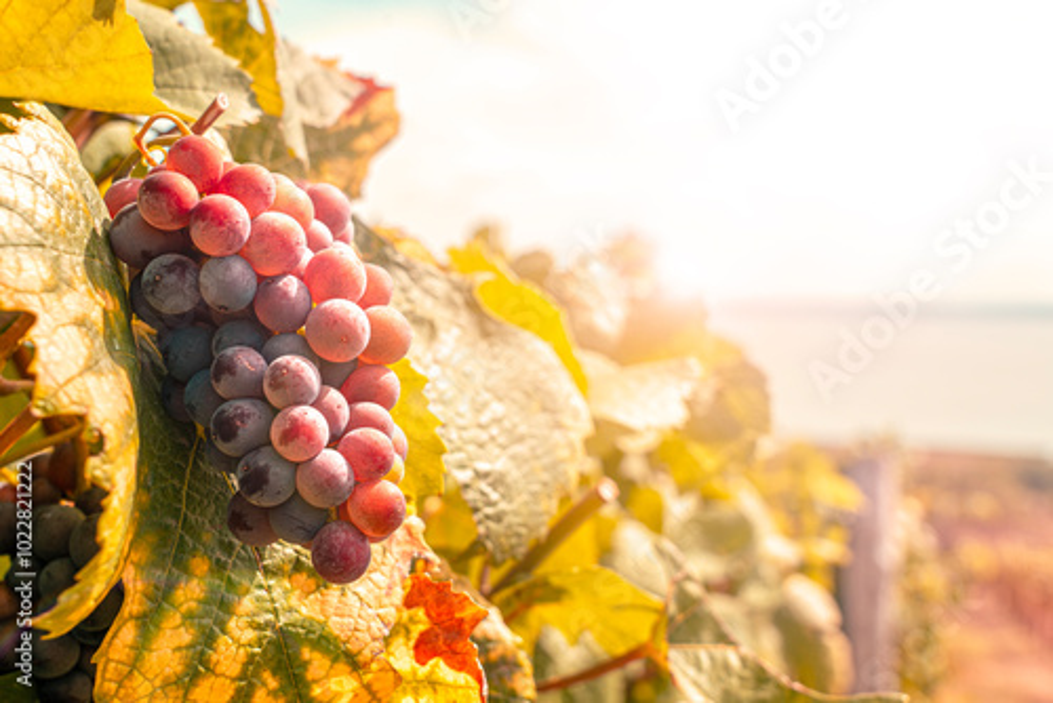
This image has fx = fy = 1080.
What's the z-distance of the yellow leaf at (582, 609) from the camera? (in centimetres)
about 46.5 centimetres
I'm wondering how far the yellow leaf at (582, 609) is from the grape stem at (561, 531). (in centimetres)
about 3.4 centimetres
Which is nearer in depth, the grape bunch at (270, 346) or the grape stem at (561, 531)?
the grape bunch
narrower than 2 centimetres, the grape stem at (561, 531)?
yep
